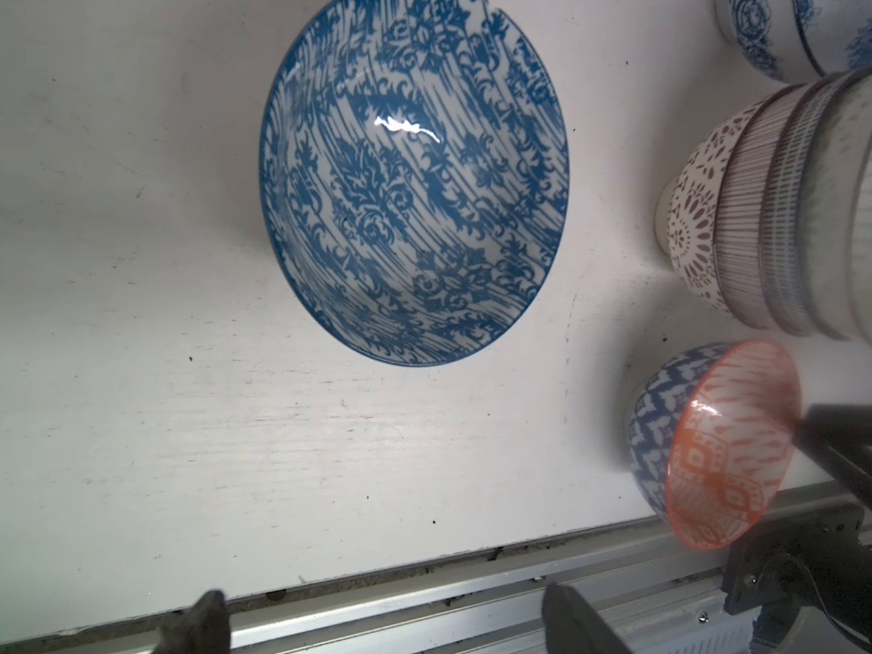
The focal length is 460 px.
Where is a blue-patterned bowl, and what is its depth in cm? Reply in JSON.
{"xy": [666, 394], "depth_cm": 25.3}
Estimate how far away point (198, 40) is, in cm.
17.1
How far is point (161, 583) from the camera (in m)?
0.20
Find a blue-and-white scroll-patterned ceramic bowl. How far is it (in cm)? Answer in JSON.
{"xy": [412, 143], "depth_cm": 19.9}
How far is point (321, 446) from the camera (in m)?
0.22
